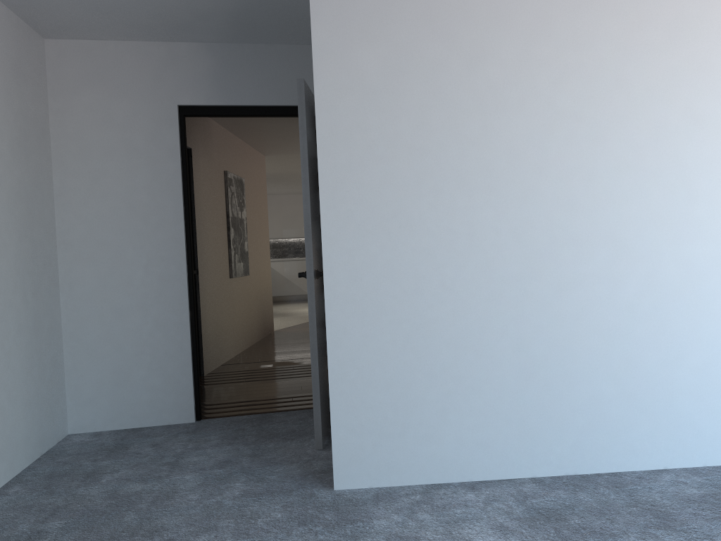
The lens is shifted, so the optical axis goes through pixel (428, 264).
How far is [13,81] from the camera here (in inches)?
135

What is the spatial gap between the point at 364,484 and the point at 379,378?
49 cm

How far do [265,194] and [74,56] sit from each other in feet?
15.8

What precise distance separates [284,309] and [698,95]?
10.4 meters

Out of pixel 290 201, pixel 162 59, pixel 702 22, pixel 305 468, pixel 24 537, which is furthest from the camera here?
pixel 290 201

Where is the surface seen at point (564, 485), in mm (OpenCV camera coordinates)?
(602, 984, 2754)

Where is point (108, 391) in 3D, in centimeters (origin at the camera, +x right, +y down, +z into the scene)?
(-206, 82, 399)

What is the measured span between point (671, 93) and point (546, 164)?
67cm

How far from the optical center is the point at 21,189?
345 cm

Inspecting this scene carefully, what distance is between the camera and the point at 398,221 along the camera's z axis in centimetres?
281

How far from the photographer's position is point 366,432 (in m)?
2.82

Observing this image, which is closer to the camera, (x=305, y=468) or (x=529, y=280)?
(x=529, y=280)

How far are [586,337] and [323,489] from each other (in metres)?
1.40

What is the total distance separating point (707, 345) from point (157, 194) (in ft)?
11.1

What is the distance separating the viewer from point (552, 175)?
2.84 meters

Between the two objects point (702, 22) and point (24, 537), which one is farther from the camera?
point (702, 22)

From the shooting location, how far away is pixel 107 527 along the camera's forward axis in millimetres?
2527

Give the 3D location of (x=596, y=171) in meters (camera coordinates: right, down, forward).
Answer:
(0.77, -0.43, 2.85)

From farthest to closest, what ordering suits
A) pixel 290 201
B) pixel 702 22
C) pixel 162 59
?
pixel 290 201 > pixel 162 59 > pixel 702 22

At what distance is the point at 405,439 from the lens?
9.29 ft

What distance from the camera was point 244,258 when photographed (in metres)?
7.28

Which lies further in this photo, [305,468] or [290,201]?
[290,201]

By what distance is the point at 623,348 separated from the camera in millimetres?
2875
